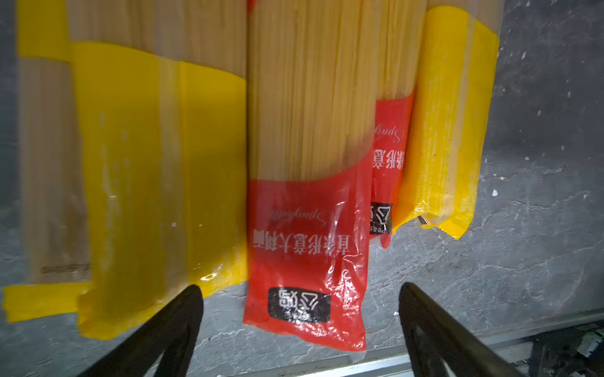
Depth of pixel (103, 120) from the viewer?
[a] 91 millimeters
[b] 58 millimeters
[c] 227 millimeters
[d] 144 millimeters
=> a
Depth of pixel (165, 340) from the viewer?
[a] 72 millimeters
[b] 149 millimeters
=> a
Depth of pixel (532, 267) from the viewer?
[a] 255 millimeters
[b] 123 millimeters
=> a
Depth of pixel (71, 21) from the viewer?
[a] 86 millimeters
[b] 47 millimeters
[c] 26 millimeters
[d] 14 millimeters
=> a
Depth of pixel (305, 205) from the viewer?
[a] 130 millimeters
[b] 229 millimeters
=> a
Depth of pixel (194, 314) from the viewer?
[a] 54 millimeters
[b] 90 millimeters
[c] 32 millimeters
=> b
